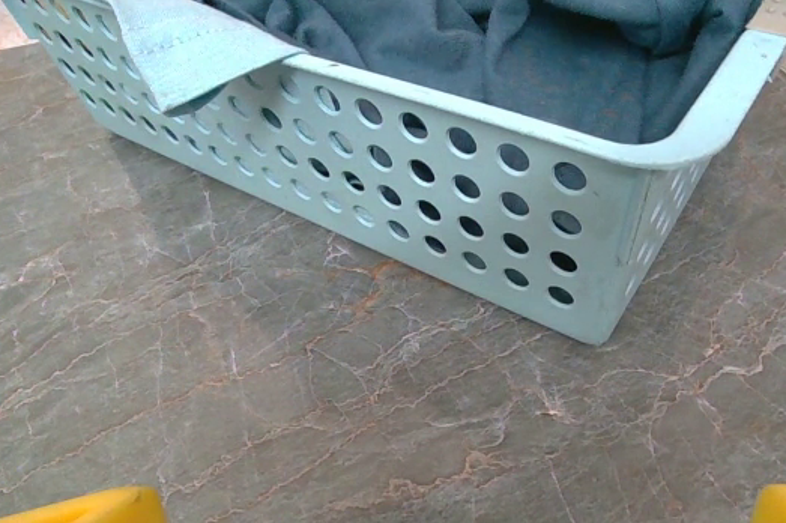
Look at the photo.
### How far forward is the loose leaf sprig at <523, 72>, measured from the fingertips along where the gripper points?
No loose leaf sprig in view

